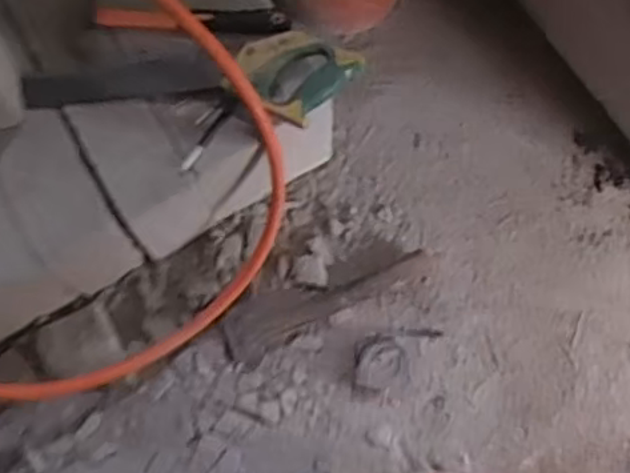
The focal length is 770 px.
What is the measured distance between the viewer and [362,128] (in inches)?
45.93

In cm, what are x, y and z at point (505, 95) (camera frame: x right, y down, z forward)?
(28.9, -21.4, 118.7)

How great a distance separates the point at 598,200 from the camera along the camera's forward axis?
1.15m

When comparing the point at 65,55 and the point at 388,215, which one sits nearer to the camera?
the point at 65,55

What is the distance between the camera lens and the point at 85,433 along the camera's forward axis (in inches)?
41.30

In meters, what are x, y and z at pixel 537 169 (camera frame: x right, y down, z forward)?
(0.330, -0.099, 1.162)

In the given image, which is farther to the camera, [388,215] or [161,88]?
[388,215]

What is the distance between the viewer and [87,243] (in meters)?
0.94

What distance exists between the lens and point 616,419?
3.519ft

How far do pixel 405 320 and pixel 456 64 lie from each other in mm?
406

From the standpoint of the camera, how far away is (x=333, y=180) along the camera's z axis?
1.15 m

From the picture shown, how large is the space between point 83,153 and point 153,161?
0.09 m

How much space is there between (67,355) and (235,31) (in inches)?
19.37

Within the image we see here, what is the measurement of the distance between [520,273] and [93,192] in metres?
0.60

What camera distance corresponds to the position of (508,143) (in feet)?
3.84

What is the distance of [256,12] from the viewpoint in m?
0.99

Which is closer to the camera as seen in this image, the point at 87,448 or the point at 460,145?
the point at 87,448

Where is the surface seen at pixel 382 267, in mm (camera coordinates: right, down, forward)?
(96, 43, 1104)

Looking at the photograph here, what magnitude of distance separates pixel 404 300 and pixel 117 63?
506mm

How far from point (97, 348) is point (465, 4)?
77.3 cm

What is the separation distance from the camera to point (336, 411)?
41.46 inches
